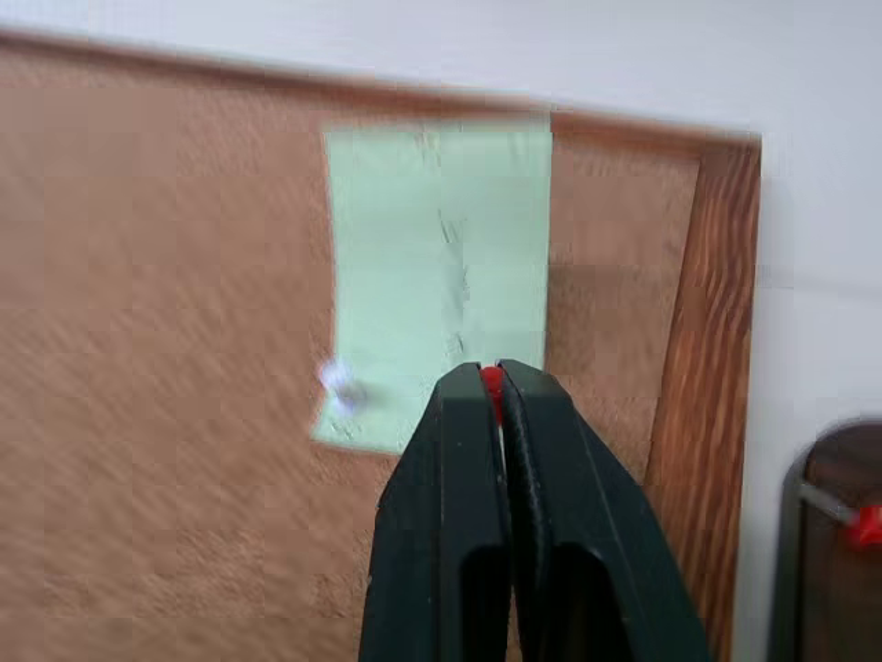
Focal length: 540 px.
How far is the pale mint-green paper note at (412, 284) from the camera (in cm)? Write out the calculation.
Real size ≈ 5.1 cm
Endpoints: (334, 281), (545, 290)
Apparent size = sqrt((545 - 334)^2 + (290 - 281)^2) = 211 px
Distance = focal length * real size / apparent size = 540 * 5.1 / 211 = 13.1 cm
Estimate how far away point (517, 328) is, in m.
0.12
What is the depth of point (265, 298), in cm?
15.2
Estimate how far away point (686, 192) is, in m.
0.17
